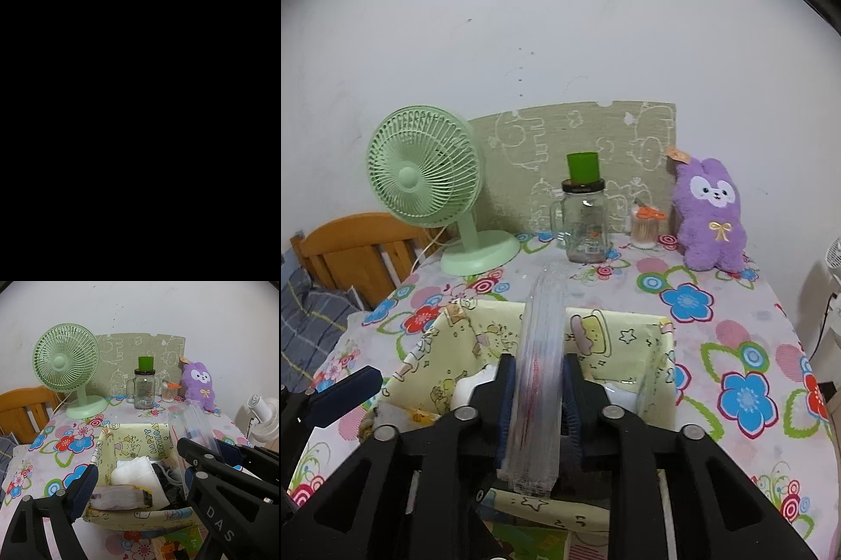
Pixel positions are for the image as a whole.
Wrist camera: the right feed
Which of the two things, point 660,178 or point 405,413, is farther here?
point 660,178

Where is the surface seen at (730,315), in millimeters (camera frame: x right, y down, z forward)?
(243, 46, 320)

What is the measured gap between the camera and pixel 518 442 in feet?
0.32

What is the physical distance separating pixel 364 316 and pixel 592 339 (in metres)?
0.66

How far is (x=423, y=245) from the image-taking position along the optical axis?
0.64 meters

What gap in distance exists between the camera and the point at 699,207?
400mm

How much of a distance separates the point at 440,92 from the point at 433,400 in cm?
60.8

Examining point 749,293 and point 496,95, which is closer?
point 749,293

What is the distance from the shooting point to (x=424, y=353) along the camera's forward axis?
19.2 centimetres

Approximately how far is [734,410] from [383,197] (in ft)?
1.94

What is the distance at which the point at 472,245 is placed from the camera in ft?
1.68

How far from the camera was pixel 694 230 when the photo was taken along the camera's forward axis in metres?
0.41

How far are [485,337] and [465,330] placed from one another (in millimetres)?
21

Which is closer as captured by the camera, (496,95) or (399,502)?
(399,502)

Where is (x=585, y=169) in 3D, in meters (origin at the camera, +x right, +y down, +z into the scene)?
(0.040, -0.173, 0.391)

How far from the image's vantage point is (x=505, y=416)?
2.96 inches

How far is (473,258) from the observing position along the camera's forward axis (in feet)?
1.60

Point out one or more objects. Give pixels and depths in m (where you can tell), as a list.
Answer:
- plush (711, 215): 0.389 m
- box (625, 327): 0.202 m
- clear packet (539, 366)
